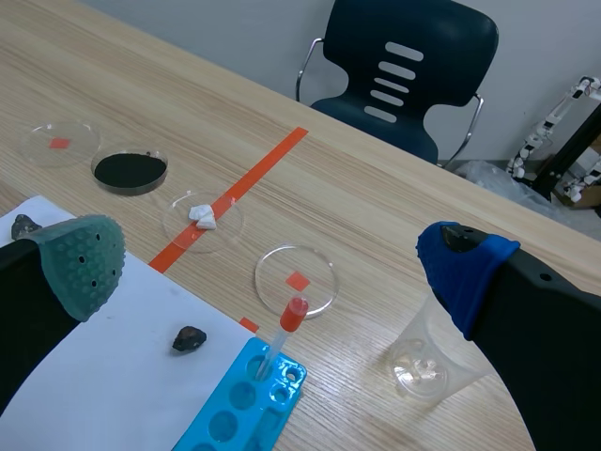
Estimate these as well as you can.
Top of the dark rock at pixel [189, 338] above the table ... 0.022 m.
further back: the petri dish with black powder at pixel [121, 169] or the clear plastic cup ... The petri dish with black powder.
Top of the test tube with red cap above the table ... 0.157 m.
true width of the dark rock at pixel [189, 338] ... 0.021 m.
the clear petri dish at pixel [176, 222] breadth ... 0.092 m.
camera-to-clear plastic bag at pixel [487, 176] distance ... 1.695 m.
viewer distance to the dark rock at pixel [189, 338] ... 0.319 m.
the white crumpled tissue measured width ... 0.028 m.
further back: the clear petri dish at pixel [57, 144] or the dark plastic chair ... The dark plastic chair.
